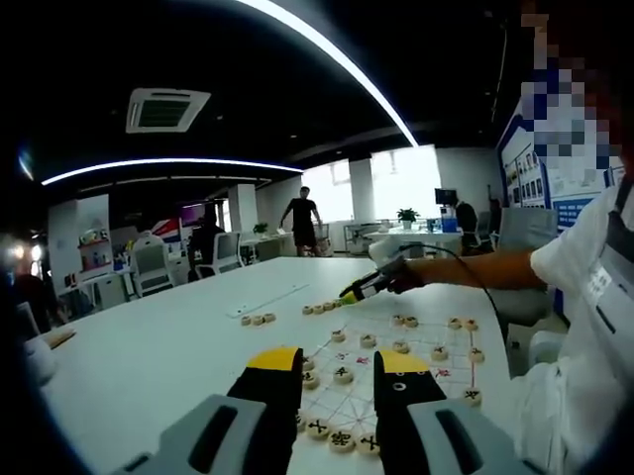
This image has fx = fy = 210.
Which is nearest the camera out of the point at 224,208 and the point at 373,414?
A: the point at 224,208
B: the point at 373,414
B
What depth does the camera see the point at 439,324 at?
A: 18 cm
B: 5 cm
C: 9 cm
D: 36 cm
D
Please tell me the depth of the point at 441,380 as seen from the camera.
A: 47 cm
B: 21 cm
B
How far from the camera would you say the point at 267,162 is?
A: 4179 cm
B: 2009 cm
C: 966 cm
D: 464 cm
D
Now determine: the point at 366,179 or the point at 335,320, which is farther from the camera?
A: the point at 335,320
B: the point at 366,179
B
Estimate how far the point at 366,179 lies from the point at 335,320 in the physical scene.
A: 928 cm
B: 1747 cm
C: 493 cm
D: 3289 cm
C
